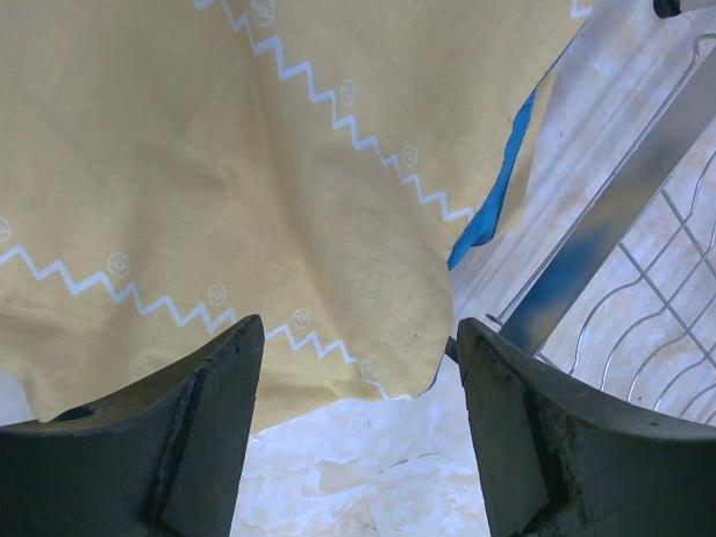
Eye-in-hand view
Find the depth of the surface at (351, 516).
31.9 cm.
Along the viewing direction, how far away is the surface at (113, 403)?
About 8.1 cm from the camera.
For this image, determine the depth of the surface at (693, 389).
Maybe 42.7 cm.
So how far away from us is the surface at (28, 137) in this picture?
Its depth is about 18.1 cm.
Tell me how far it is between the surface at (255, 11) and the surface at (173, 48).
About 4.0 cm apart.
